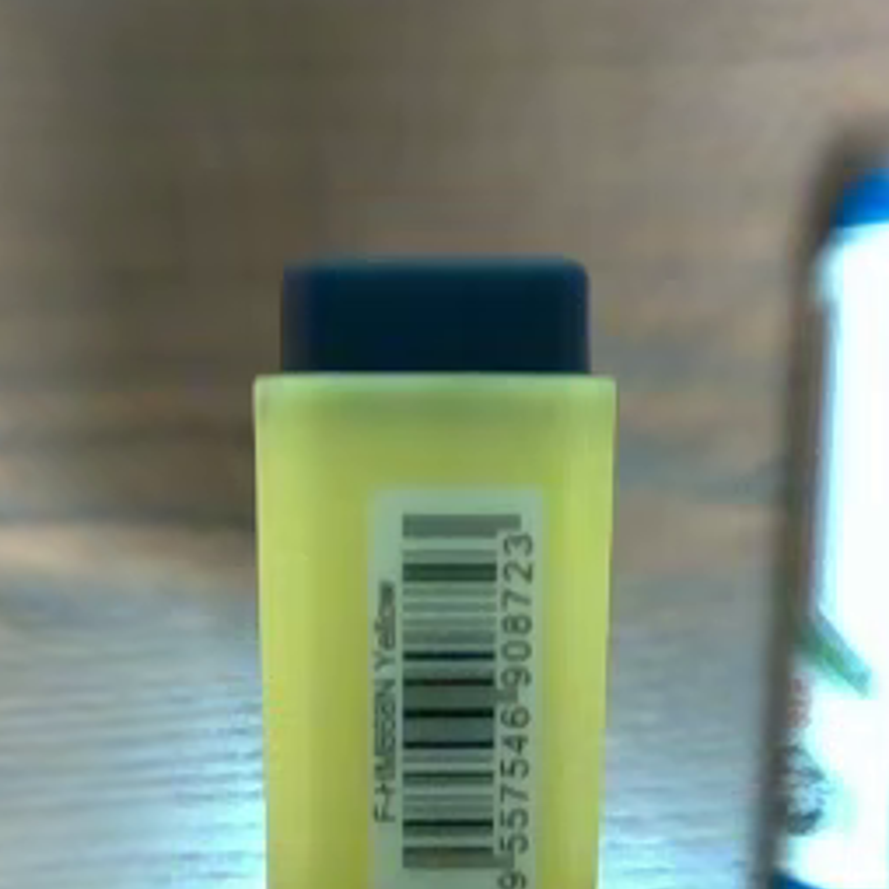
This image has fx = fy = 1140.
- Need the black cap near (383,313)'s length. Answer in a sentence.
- Measured along its longest side, the black cap near (383,313) is about 2.1 cm.
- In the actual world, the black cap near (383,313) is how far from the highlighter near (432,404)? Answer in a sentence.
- The actual distance between the black cap near (383,313) and the highlighter near (432,404) is close to 0.8 cm.
